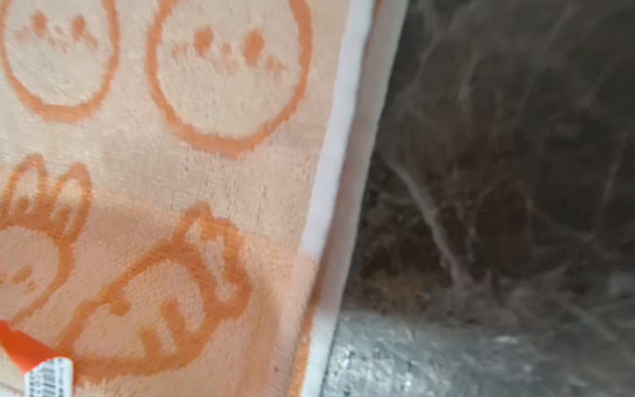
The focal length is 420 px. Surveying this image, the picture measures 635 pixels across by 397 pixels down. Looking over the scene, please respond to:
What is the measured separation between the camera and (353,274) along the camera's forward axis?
12.3 centimetres

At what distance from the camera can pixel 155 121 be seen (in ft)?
0.39

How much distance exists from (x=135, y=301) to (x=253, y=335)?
0.04 metres

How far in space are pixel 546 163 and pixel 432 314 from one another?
4.2 centimetres

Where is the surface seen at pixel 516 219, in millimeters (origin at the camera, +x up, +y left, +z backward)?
(-6, -45, -112)

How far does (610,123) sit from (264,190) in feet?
0.25

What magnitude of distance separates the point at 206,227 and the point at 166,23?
0.175 feet

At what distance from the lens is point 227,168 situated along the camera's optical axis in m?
0.12

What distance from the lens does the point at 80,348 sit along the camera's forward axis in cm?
10.5

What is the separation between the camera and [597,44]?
105 millimetres

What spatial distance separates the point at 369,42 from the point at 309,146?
0.03 m

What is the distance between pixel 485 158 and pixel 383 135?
0.077ft

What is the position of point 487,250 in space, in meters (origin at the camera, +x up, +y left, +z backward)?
(-0.013, -0.041, -0.115)

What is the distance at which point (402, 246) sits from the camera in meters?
0.12

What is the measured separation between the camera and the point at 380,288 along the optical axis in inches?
4.80

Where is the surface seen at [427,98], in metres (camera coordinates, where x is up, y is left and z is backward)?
(0.021, -0.024, -0.112)

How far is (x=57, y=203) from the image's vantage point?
12.4cm

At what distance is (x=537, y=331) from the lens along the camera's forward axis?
0.12m
